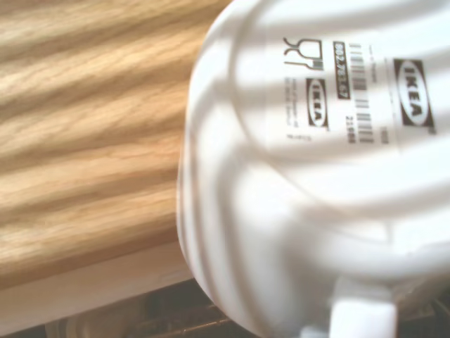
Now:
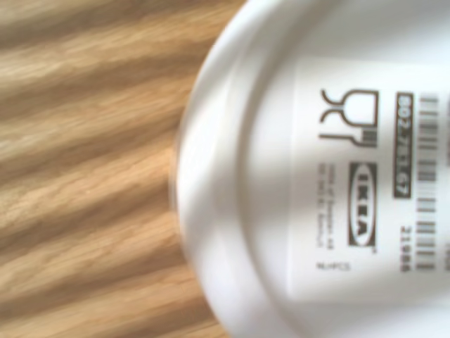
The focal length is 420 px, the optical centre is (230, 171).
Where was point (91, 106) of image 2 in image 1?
[58, 15]
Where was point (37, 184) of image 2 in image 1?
[13, 73]
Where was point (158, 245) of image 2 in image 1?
[107, 128]
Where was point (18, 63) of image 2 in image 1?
out of view
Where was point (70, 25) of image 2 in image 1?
out of view
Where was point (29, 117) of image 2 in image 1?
[10, 21]
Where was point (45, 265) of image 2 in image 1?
[16, 136]
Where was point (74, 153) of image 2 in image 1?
[44, 51]
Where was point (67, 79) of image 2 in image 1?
out of view
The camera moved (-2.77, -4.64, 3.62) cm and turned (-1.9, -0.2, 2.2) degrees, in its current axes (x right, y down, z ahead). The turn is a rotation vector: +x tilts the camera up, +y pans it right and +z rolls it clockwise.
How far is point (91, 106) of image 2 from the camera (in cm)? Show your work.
Match in image 1: (58, 15)
Lens distortion: small
With the camera's turn undone = (58, 15) rotated by (1.9, 0.2, -2.2) degrees = (51, 6)
Disparity in y = 6 - 106 = -100 px
Pixels from centre = 6 - 171 = -165 px
Depth = (focal length × move down - pixels from centre × move ahead) / disparity = (420 × (-4.64) - (-165) × 3.62) / (-100) = (-1948.8 - (-597.3)) / (-100) = -1351.5 / (-100) = 13.5 cm
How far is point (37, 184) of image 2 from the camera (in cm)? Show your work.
Match in image 1: (13, 73)
Lens distortion: small
With the camera's turn undone = (13, 73) rotated by (1.9, 0.2, -2.2) degrees = (9, 67)
Disparity in y = 67 - 184 = -117 px
Pixels from centre = 67 - 171 = -104 px
Depth = (focal length × move down - pixels from centre × move ahead) / disparity = (420 × (-4.64) - (-104) × 3.62) / (-117) = (-1948.8 - (-376.48)) / (-117) = -1572.32 / (-117) = 13.4 cm
